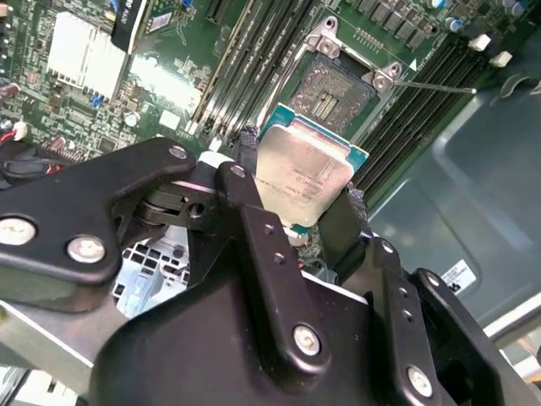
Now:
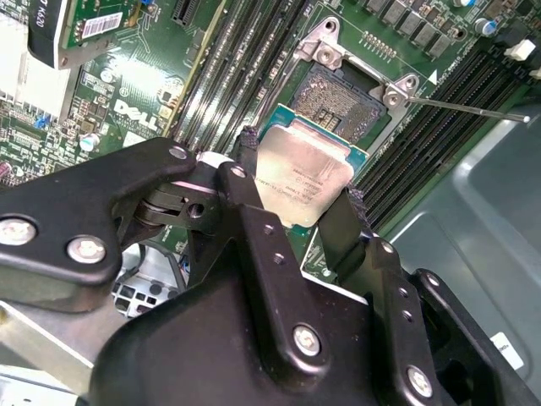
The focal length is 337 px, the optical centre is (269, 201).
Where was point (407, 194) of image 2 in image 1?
[394, 164]
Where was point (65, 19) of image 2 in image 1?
[142, 17]
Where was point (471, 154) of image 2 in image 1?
[447, 129]
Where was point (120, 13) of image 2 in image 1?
[170, 13]
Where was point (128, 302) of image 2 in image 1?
[155, 263]
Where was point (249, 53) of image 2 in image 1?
[265, 45]
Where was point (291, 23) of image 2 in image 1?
[299, 21]
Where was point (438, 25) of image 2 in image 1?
[416, 23]
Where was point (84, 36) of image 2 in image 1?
[150, 30]
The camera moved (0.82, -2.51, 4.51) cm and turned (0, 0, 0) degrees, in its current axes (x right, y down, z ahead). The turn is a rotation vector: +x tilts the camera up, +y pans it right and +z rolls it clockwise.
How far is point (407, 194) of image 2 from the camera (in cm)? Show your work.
In image 1: (394, 164)
Lens distortion: small
Without the rotation = (394, 164) rotated by (0, 0, 0) degrees = (394, 164)
Disparity in y = 164 - 194 = -30 px
Pixels from centre = 164 - 201 = -37 px
Depth = (focal length * move down - pixels from centre * move ahead) / disparity = (337 * (-2.51) - (-37) * 4.51) / (-30) = (-845.87 - (-166.87)) / (-30) = -679 / (-30) = 22.6 cm
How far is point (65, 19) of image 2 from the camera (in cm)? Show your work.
In image 1: (142, 17)
Lens distortion: small
Without the rotation = (142, 17) rotated by (0, 0, 0) degrees = (142, 17)
Disparity in x = 142 - 65 = 77 px
Pixels from centre = 142 - 269 = -127 px
Depth = (focal length * move right - pixels from centre * move ahead) / disparity = (337 * 0.82 - (-127) * 4.51) / 77 = (276.34 - (-572.77)) / 77 = 849.11 / 77 = 11.0 cm
